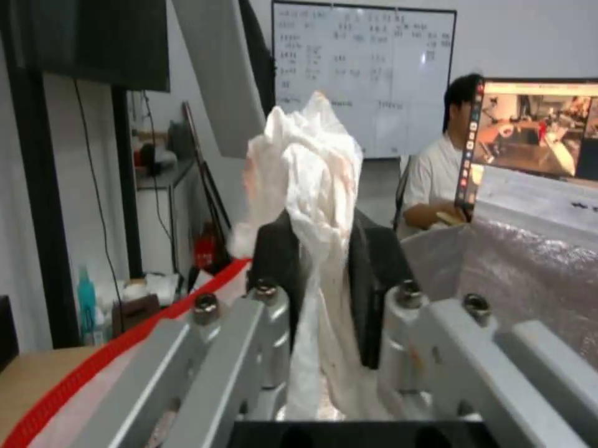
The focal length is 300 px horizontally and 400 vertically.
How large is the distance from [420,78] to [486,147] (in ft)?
5.67

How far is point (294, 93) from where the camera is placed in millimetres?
2434

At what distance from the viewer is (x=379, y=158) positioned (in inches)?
105.30

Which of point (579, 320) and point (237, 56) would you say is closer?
point (579, 320)

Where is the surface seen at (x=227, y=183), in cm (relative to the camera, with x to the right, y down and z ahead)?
(-65.4, -28.0, 269.4)

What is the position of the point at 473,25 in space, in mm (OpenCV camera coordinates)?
(1441, -1255, 2519)

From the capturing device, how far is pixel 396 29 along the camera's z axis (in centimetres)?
243.4

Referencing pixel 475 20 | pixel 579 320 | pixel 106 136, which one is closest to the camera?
pixel 579 320

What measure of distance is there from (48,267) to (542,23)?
3520 mm

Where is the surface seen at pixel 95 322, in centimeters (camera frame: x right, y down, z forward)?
(-59.7, 21.1, 87.6)

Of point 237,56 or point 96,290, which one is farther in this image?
point 237,56

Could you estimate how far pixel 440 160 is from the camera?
66.35 inches

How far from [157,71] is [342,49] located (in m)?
1.67

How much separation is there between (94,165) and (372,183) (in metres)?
2.35

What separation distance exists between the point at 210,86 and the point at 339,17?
1273 mm

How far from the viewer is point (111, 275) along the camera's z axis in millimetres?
1088

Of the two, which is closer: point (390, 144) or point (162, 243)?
point (162, 243)

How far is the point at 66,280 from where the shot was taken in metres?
0.73

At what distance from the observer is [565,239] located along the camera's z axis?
0.17m

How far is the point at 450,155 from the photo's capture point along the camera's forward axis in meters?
1.70

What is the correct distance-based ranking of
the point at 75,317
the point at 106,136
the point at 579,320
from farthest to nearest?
the point at 106,136
the point at 75,317
the point at 579,320

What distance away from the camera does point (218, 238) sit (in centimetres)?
262.2

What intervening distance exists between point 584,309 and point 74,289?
41.17 inches
